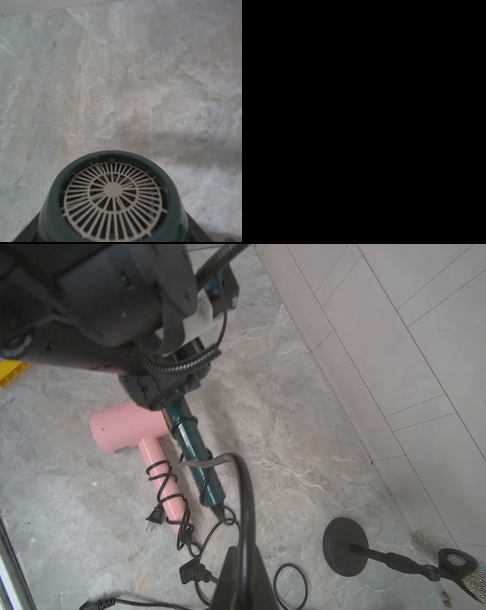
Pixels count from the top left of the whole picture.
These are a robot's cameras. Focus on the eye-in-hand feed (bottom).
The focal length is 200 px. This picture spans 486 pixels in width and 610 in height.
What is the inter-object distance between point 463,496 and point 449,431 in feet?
0.453

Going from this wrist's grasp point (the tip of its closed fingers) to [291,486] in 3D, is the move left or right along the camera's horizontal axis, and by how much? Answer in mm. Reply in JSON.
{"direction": "right", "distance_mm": 113}

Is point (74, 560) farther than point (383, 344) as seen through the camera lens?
No

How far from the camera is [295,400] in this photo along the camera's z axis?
0.530 metres

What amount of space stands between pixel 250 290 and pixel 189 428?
0.473 meters

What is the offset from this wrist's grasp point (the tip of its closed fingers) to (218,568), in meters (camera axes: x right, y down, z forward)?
(-0.046, 0.198, 0.287)

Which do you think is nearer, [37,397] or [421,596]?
[37,397]

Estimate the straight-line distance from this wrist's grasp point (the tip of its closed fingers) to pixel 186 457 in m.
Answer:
0.213

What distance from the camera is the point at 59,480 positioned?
34.8 centimetres

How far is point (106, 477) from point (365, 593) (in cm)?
59.6

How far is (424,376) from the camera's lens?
40.9 centimetres

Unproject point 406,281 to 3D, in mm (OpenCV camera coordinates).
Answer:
(293, -243, 383)

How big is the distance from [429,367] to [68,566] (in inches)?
28.27

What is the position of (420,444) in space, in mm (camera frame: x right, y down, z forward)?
(396, 37, 457)

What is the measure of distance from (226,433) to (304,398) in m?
0.229

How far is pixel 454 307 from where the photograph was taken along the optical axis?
34.5 cm

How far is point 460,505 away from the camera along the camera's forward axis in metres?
0.433

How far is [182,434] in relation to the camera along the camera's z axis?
0.286m

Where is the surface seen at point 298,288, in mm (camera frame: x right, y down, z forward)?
(149, -345, 571)

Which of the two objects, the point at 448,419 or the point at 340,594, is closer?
the point at 448,419

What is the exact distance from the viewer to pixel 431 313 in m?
0.370

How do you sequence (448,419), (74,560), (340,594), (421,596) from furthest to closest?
(421,596) > (340,594) > (448,419) > (74,560)

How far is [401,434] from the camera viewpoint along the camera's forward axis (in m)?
0.483

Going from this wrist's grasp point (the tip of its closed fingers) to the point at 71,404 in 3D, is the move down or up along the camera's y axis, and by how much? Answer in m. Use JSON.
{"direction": "up", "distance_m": 0.095}

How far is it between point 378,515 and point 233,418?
0.431 meters

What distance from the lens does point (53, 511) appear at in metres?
0.334

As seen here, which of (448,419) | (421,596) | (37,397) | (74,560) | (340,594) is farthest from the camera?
(421,596)
